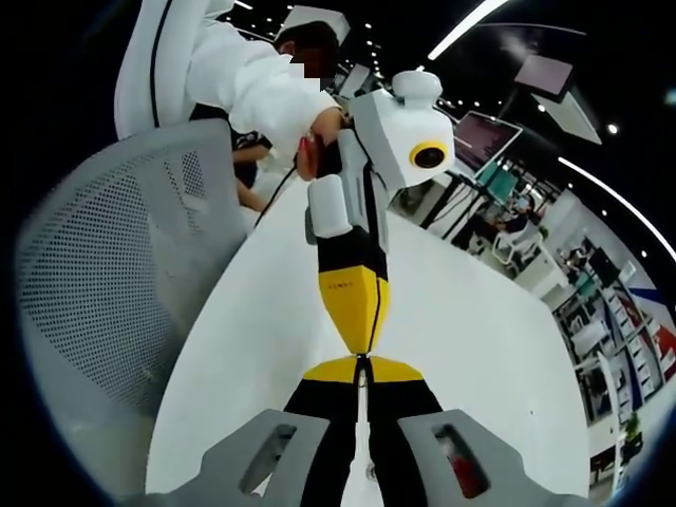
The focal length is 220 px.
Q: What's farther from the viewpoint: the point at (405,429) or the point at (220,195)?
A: The point at (220,195).
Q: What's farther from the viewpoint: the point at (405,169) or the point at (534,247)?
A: The point at (534,247).
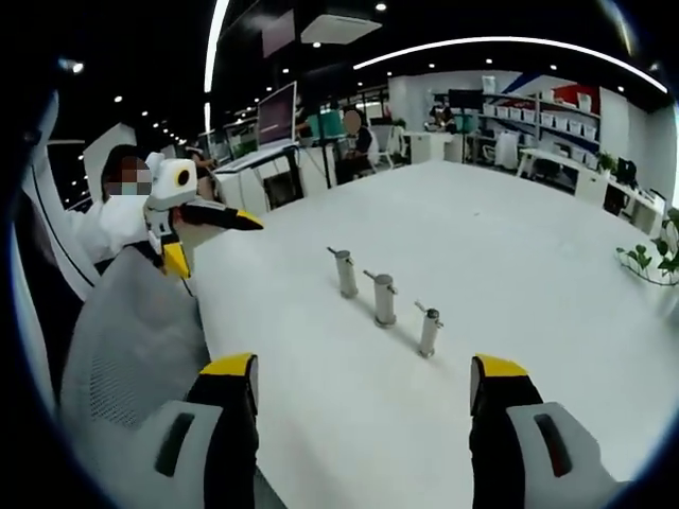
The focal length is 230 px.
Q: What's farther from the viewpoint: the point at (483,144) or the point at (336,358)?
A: The point at (483,144).
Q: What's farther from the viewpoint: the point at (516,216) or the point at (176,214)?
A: The point at (516,216).
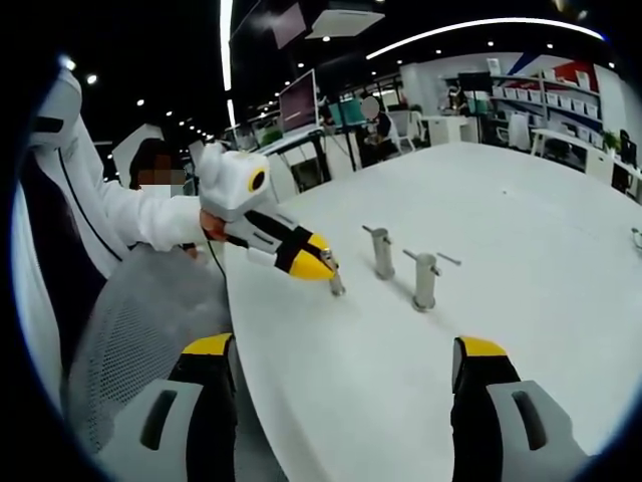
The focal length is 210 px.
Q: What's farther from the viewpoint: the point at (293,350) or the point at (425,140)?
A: The point at (425,140).
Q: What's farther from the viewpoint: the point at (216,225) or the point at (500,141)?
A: The point at (500,141).
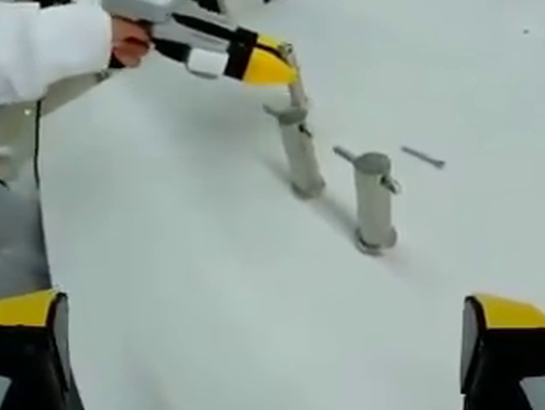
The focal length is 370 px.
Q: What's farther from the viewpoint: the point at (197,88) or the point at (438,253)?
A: The point at (197,88).
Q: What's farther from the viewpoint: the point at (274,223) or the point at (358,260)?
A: The point at (274,223).
